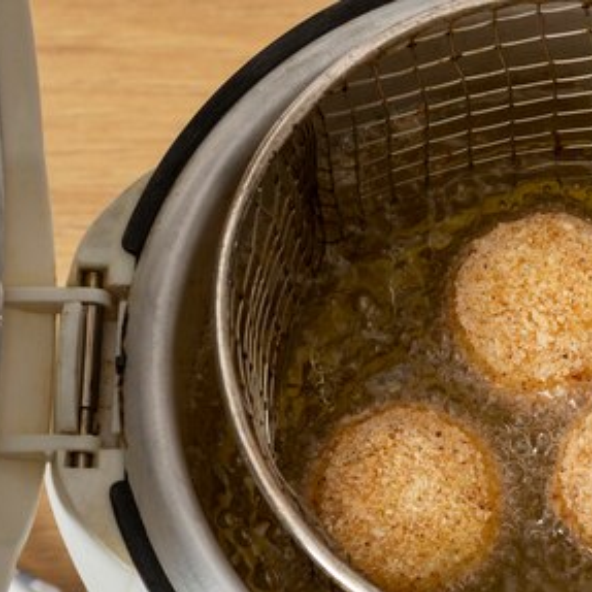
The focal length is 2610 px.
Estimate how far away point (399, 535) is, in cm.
67.0
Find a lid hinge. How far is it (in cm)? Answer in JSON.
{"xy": [77, 368], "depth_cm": 62.2}
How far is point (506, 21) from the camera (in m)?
0.678
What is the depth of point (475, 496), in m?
0.681
